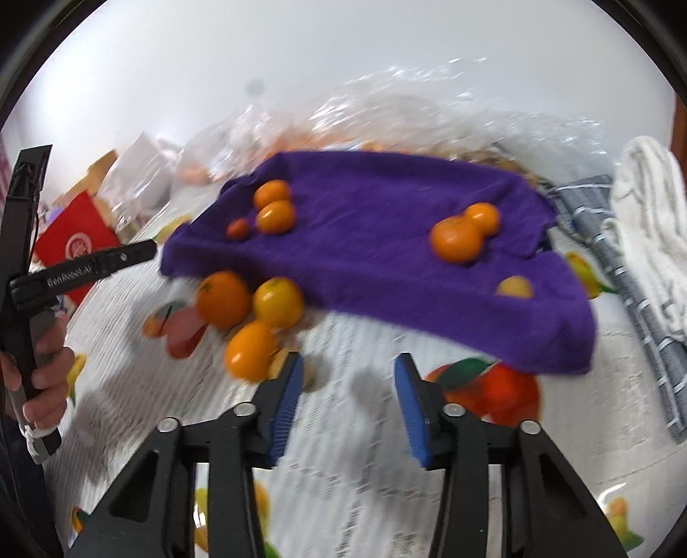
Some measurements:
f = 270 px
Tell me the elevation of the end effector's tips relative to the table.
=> 3 cm
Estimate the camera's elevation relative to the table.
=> 15 cm
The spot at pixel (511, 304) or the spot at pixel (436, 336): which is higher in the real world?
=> the spot at pixel (511, 304)
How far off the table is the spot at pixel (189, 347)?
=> 0 cm
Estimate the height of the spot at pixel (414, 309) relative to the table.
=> 2 cm
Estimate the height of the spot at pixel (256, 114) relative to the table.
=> 10 cm
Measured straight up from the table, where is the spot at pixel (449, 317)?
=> 2 cm
